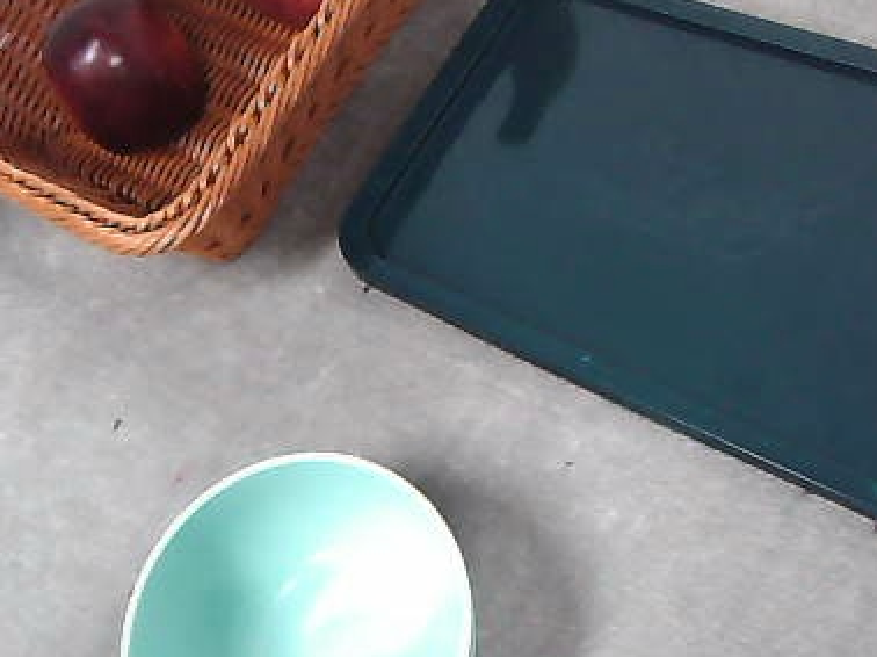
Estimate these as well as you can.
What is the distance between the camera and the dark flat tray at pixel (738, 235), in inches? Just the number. 15.2
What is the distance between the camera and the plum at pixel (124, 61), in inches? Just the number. 17.6
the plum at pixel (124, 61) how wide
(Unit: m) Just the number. 0.060
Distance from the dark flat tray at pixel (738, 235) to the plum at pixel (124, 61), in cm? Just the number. 26.5
